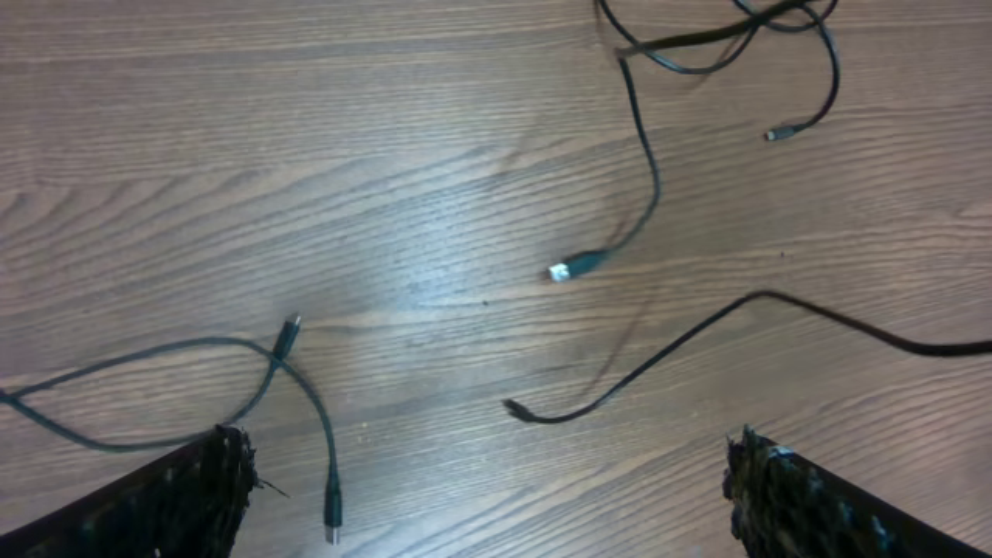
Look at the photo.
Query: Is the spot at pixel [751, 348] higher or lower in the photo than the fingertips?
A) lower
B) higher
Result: B
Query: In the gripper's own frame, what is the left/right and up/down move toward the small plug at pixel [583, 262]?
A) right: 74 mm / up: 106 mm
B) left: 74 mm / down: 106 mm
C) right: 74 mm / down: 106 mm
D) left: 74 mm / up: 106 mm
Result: C
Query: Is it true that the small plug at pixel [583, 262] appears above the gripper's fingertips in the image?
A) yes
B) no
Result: A
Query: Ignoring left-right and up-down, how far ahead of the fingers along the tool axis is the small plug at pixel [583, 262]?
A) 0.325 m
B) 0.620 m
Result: A
